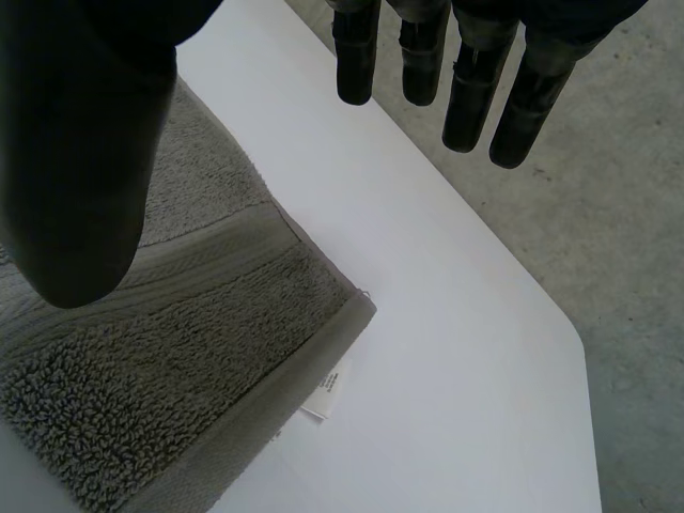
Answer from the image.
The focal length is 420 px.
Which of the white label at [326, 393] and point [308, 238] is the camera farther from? Point [308, 238]
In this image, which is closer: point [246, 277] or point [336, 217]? Point [246, 277]
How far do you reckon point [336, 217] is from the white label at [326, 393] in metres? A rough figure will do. Around 0.16 m
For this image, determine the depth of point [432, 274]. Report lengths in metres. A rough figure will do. Around 0.42 m
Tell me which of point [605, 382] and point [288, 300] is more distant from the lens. Point [605, 382]
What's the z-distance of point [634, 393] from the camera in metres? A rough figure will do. Around 0.65 m
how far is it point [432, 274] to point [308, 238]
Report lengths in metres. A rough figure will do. Around 0.17 m
